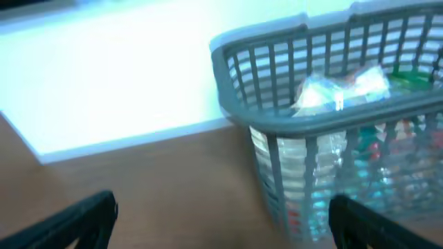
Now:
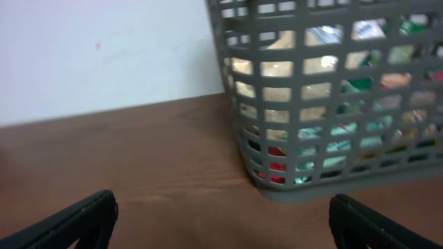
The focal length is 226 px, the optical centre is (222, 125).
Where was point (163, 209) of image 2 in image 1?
[202, 246]
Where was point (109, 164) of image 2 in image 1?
[152, 202]
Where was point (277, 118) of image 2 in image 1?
[292, 194]
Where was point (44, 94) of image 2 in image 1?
[86, 132]
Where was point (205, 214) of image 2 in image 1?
out of view
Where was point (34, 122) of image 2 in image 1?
[80, 156]
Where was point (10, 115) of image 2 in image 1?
[60, 150]
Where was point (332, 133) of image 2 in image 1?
hidden
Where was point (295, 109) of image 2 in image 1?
[306, 192]
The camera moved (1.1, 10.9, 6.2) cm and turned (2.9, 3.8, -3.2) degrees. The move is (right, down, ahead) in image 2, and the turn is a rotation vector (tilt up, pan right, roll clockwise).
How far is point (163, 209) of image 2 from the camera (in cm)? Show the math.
Same point in image 1: (202, 246)
Lens distortion: small
Without the rotation = (202, 246) rotated by (-2.9, -3.8, 3.2) degrees = (179, 261)
Parallax in y = 261 - 209 = 52 px
Pixels from centre = 261 - 125 = 136 px
Depth = (focal length * move down - pixels from centre * move ahead) / parallax = (226 * 10.9 - 136 * 6.2) / 52 = (2463.4 - 843.2) / 52 = 1620.2 / 52 = 31.2 cm
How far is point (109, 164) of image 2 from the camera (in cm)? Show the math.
Same point in image 1: (152, 202)
Lens distortion: small
Without the rotation = (152, 202) rotated by (-2.9, -3.8, 3.2) degrees = (129, 212)
Parallax in y = 212 - 164 = 48 px
Pixels from centre = 212 - 125 = 87 px
Depth = (focal length * move down - pixels from centre * move ahead) / parallax = (226 * 10.9 - 87 * 6.2) / 48 = (2463.4 - 539.4) / 48 = 1924 / 48 = 40.1 cm
